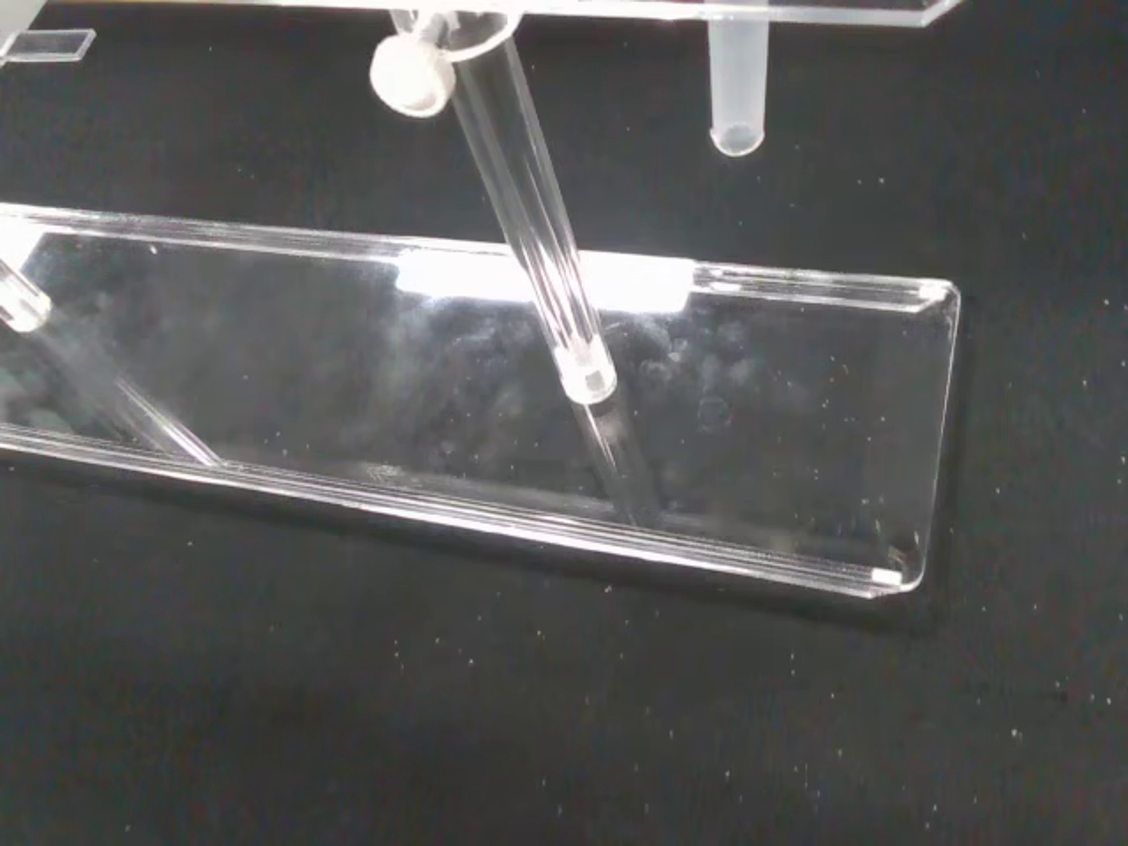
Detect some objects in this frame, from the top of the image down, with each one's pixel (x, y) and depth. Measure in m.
- translucent plastic tube: [737, 50], 0.191 m
- white round stopper: [413, 76], 0.185 m
- translucent plastic tube: [492, 101], 0.215 m
- clear acrylic rack: [762, 423], 0.303 m

